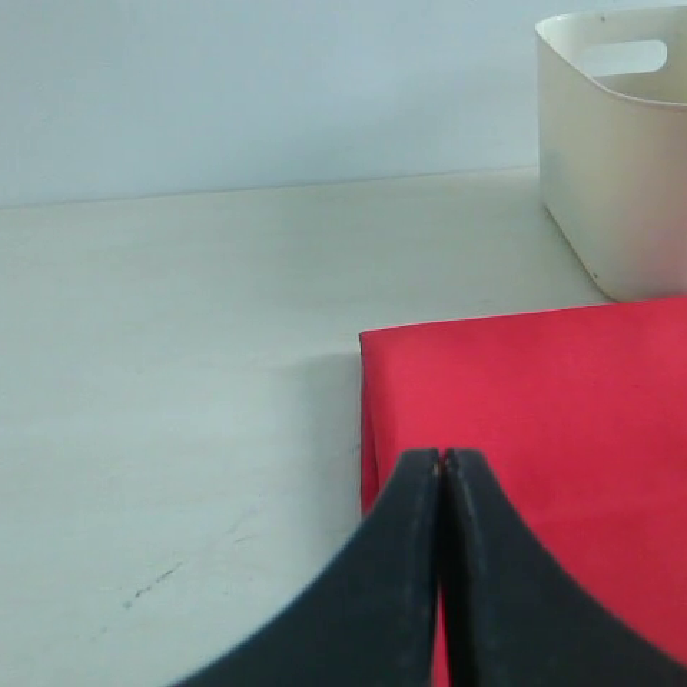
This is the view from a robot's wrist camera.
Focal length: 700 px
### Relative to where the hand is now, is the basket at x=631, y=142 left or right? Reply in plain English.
I'm going with right.

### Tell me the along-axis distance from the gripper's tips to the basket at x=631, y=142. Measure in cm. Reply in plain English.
Looks like 31.5 cm.

